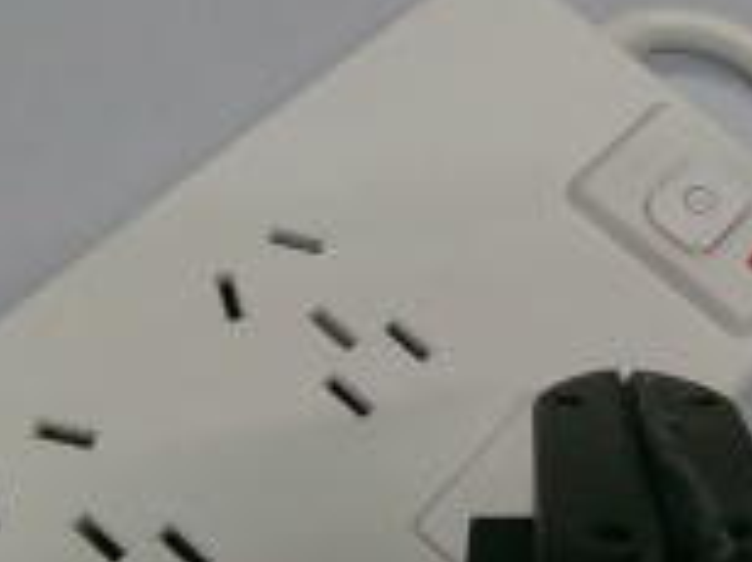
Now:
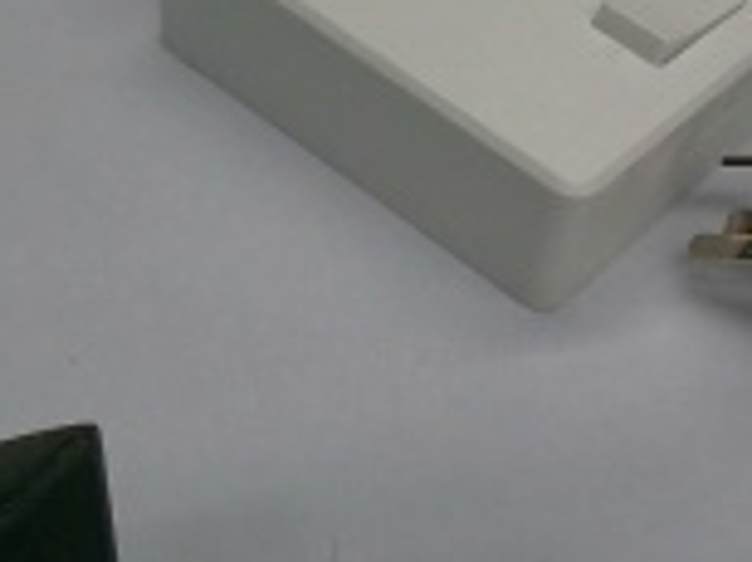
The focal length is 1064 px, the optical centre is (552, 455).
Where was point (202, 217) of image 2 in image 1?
out of view
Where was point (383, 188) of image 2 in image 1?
out of view
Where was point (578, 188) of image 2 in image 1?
out of view
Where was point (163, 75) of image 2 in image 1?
out of view
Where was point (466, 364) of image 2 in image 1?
out of view
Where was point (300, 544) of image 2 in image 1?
out of view
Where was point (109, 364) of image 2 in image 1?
out of view
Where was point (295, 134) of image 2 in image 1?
out of view
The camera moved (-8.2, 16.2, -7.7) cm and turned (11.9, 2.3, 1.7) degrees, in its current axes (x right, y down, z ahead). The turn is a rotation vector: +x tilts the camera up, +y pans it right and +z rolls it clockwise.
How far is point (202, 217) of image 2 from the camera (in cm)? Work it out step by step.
In image 1: out of view, so can't triangulate
Estimated depth ≈ 16.3 cm
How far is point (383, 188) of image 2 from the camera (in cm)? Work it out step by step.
In image 1: out of view, so can't triangulate
Estimated depth ≈ 17.0 cm
